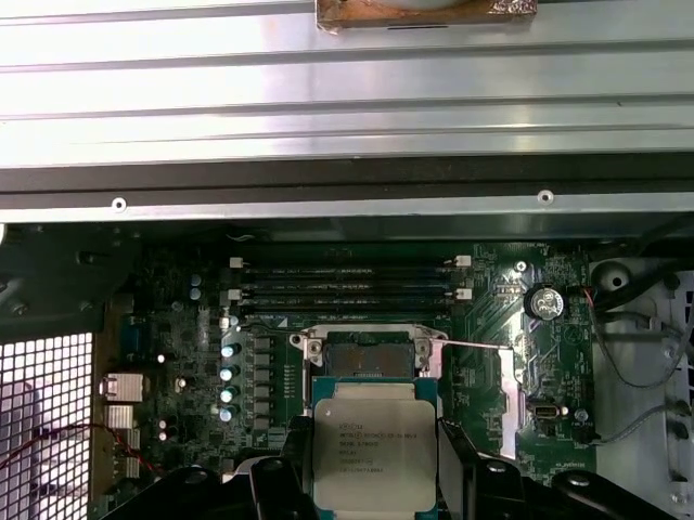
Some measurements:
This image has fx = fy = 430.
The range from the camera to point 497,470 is 10.7 cm.
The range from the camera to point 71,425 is 23.8 cm.
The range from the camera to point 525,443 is 27.0 cm.
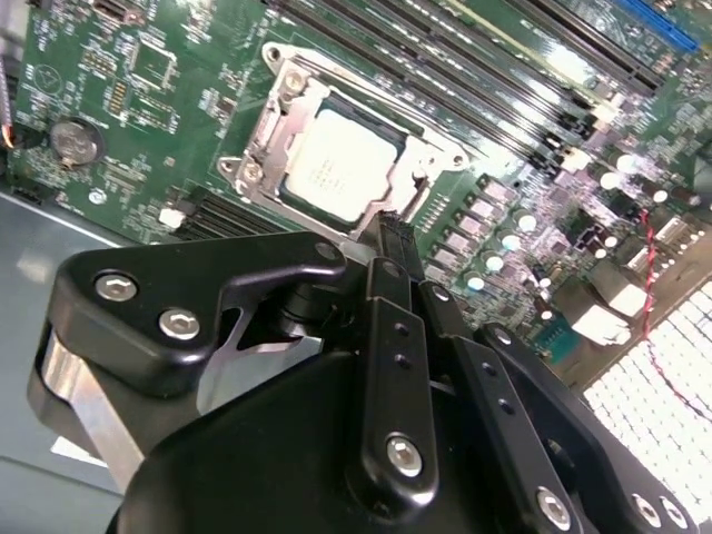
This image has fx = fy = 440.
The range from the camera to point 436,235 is 22.5 cm.
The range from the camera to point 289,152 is 19.9 cm.
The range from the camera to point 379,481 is 6.0 cm.
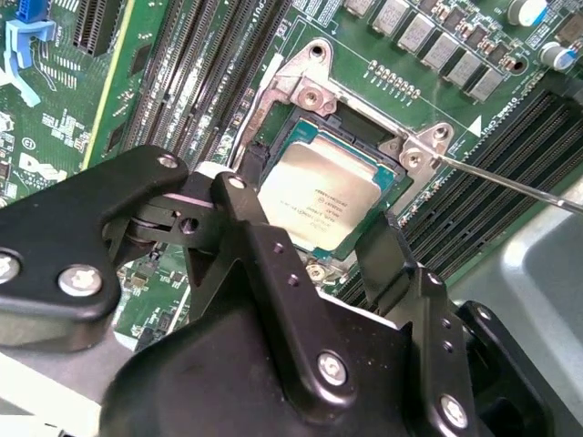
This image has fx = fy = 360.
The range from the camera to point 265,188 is 14.4 cm.
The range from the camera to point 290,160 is 13.7 cm.
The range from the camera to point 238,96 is 13.0 cm.
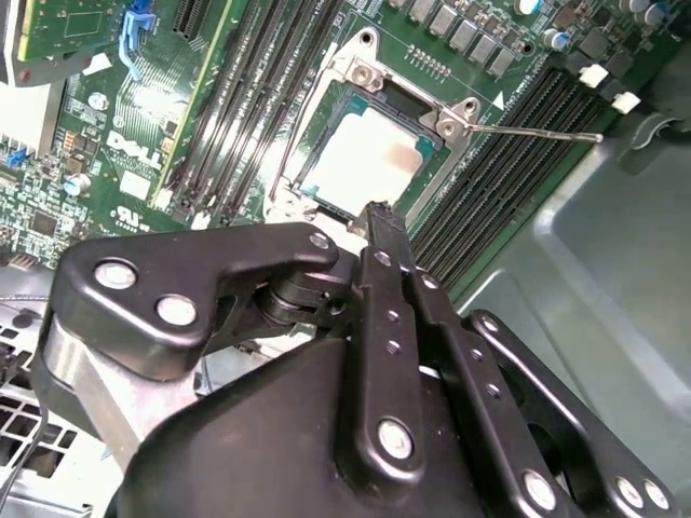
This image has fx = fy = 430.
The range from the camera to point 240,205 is 21.9 cm.
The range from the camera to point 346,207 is 21.3 cm.
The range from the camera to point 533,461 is 7.3 cm.
